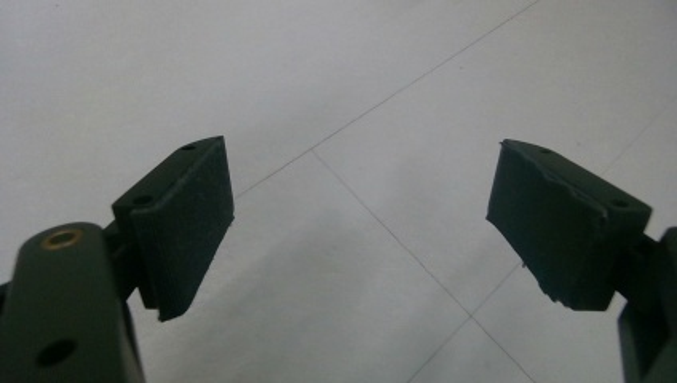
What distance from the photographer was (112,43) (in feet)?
0.610

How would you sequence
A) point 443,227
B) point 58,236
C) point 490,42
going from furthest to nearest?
point 490,42
point 443,227
point 58,236

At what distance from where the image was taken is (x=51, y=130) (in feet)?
0.516

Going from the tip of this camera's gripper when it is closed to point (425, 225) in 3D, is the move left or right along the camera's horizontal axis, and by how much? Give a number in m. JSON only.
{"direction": "right", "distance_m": 0.031}

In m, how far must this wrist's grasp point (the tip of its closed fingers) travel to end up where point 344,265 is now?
0.041

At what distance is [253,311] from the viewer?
123mm

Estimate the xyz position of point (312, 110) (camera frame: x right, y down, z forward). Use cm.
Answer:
(-1.3, -3.9, 16.8)

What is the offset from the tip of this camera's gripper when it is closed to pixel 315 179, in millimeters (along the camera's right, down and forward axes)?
(-15, -1, 42)

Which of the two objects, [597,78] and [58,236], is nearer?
[58,236]

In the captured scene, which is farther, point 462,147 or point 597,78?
point 597,78

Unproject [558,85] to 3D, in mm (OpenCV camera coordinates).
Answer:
(115, -56, 180)

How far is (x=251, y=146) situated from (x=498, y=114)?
0.120 m

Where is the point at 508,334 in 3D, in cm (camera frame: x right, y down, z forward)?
(6.0, 5.1, 12.3)

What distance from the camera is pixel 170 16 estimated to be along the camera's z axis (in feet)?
0.648

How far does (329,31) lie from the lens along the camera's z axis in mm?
195

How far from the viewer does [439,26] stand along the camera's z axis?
7.86 inches

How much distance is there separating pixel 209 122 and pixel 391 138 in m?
0.086

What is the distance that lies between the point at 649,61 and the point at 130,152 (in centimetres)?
27.2

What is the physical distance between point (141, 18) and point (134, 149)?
0.305 ft

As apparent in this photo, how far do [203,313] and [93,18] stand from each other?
18.4cm

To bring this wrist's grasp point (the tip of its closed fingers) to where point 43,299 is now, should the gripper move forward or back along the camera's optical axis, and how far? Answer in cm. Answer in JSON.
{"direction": "back", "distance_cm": 5.2}

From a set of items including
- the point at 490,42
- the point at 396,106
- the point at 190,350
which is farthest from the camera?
the point at 490,42

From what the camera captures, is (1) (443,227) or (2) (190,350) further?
(1) (443,227)

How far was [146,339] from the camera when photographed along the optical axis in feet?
0.386

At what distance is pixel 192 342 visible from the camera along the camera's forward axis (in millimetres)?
118

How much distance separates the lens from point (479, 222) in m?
0.142

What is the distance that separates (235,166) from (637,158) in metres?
0.184
